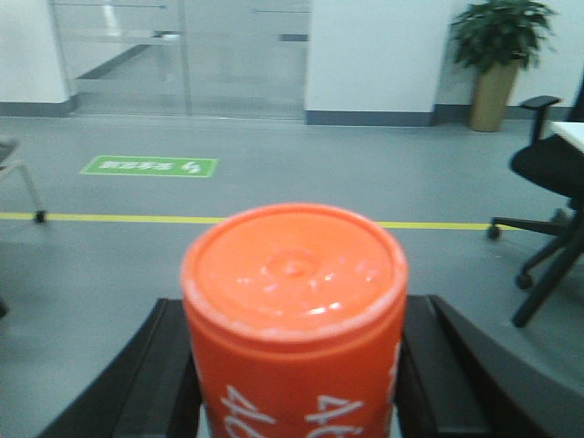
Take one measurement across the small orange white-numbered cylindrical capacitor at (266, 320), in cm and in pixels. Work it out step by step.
Real size ≈ 4.1 cm
Endpoints: (187, 320), (403, 320)
Apparent size = 403 - 187 = 216 px
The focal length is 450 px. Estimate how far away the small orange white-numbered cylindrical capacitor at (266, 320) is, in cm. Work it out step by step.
Depth = focal length × real size / apparent size = 450 × 4.1 / 216 = 8.5 cm
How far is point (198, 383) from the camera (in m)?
0.099
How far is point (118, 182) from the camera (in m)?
2.554
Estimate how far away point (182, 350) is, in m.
0.102
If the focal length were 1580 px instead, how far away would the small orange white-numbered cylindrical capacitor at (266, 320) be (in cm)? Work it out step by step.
Depth = focal length × real size / apparent size = 1580 × 4.1 / 216 = 30.0 cm
